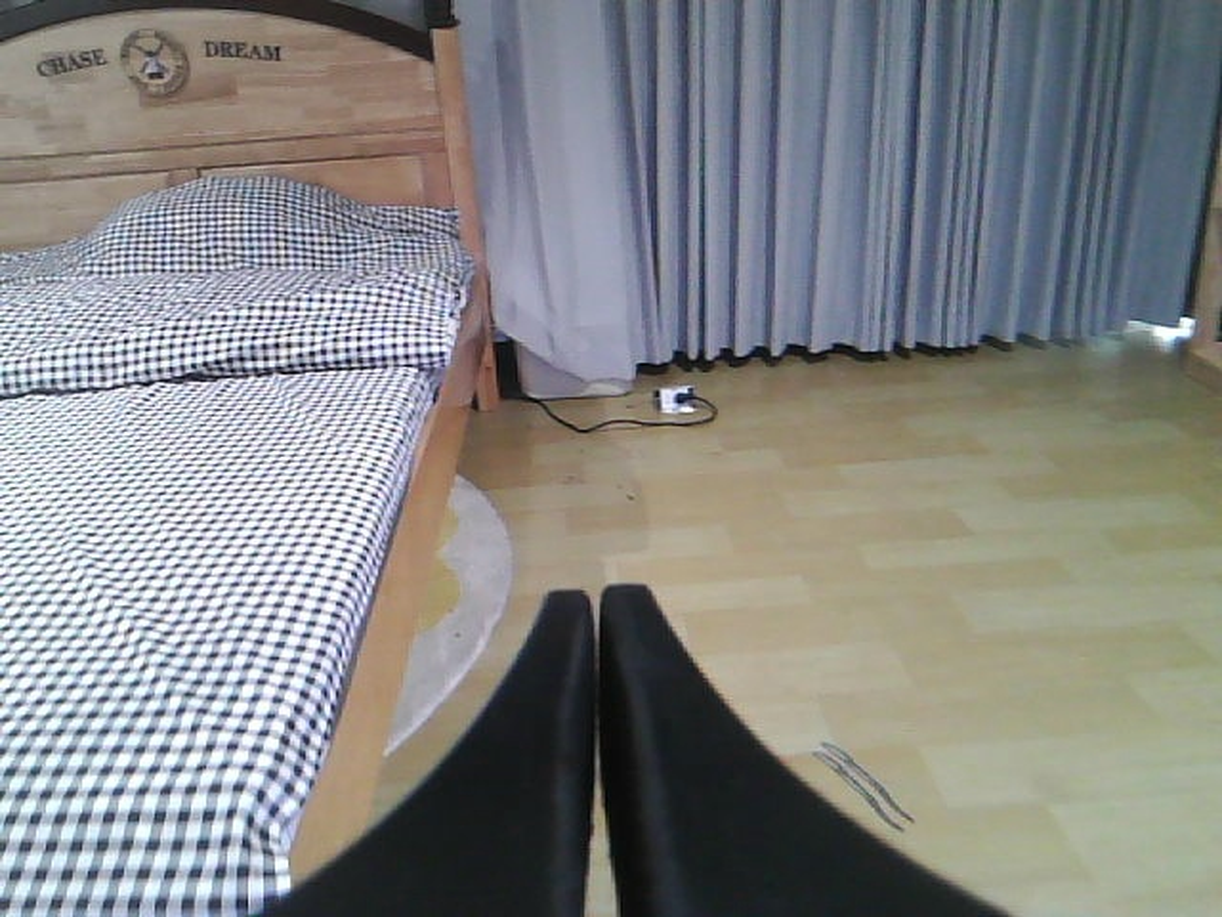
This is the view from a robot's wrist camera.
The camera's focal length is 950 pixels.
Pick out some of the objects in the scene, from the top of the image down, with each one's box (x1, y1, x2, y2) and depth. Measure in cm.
wooden bed: [0, 0, 496, 879]; 238.2 cm
gray curtain: [458, 0, 1222, 380]; 252.1 cm
checkered pillow: [0, 176, 458, 281]; 192.5 cm
checkered bed sheet: [0, 180, 470, 915]; 139.7 cm
white power strip: [655, 386, 695, 415]; 244.1 cm

